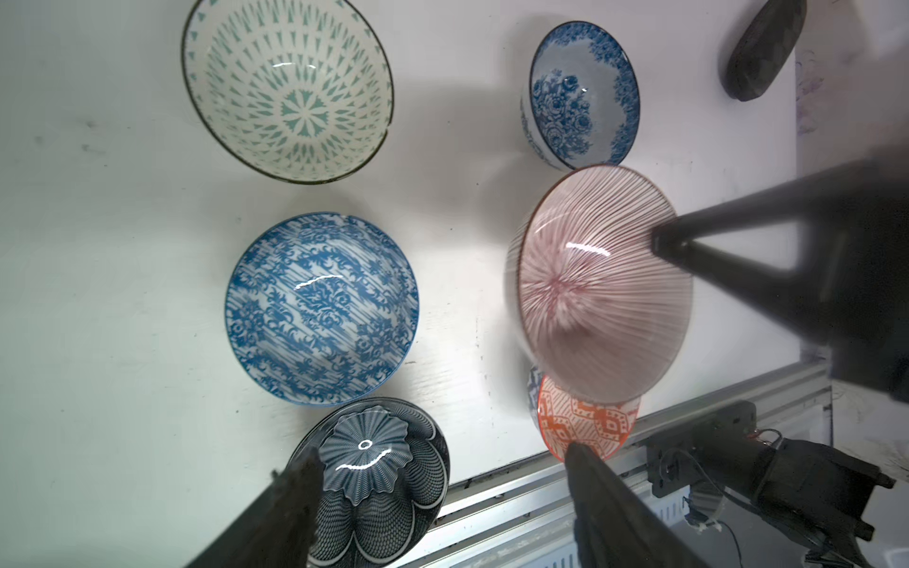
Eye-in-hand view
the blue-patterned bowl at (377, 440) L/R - Left
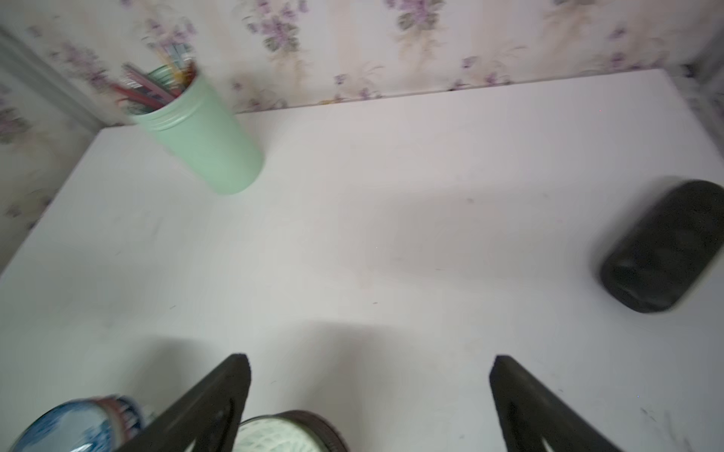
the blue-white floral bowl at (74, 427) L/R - Left
